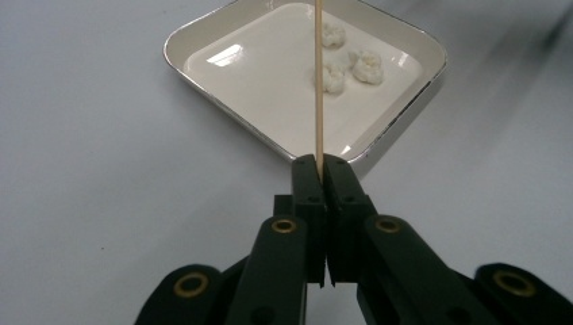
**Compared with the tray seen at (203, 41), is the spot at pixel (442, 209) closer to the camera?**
yes

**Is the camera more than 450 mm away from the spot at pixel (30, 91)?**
no

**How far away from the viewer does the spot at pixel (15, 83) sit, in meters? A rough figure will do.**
0.19 m

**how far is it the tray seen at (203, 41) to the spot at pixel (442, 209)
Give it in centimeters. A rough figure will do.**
19 cm

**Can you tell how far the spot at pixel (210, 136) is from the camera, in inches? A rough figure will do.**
7 in

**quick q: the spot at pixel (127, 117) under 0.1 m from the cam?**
no

